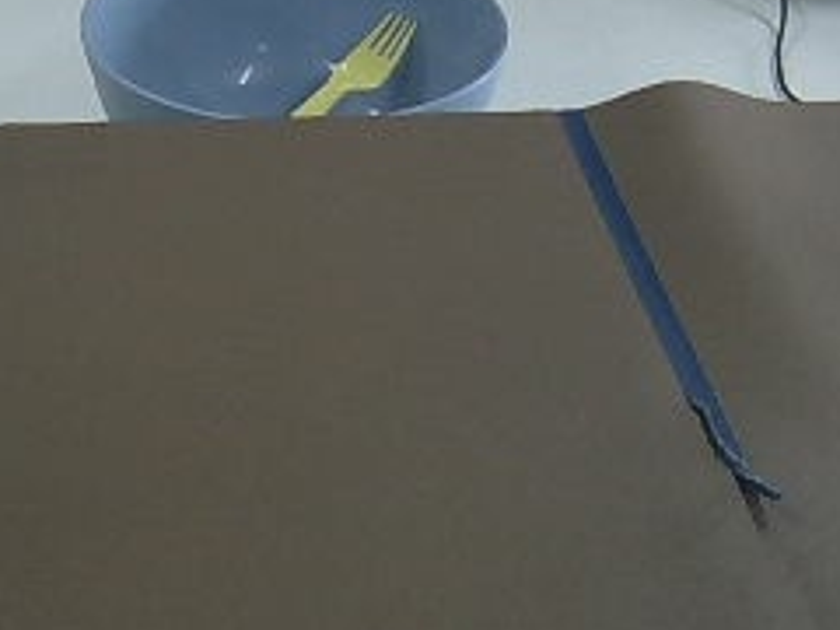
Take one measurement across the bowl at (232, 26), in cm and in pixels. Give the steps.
Physical span ≈ 19.4 cm
Edges: (82, 31), (501, 19)
Apparent span = sqrt((501 - 82)^2 + (31 - 19)^2) = 419 px
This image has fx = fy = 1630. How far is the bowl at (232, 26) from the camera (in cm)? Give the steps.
Distance = focal length * physical span / apparent span = 1630 * 19.4 / 419 = 75.5 cm
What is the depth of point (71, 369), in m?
0.528
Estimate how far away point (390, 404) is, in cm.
52.0
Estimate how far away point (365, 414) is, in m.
0.515
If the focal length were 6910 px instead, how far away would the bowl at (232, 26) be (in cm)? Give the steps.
Distance = focal length * physical span / apparent span = 6910 * 19.4 / 419 = 319.9 cm
